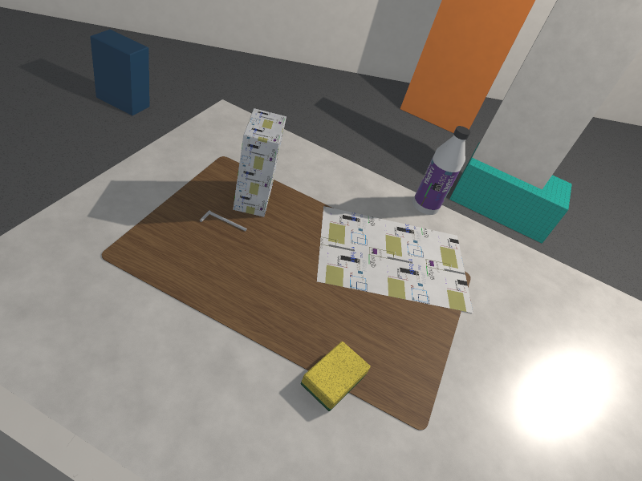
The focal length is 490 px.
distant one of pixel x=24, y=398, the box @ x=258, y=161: the box @ x=258, y=161
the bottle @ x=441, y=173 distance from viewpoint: 100.7 centimeters
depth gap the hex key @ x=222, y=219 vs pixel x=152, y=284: 13.5 centimeters
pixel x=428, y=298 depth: 90.0 centimeters
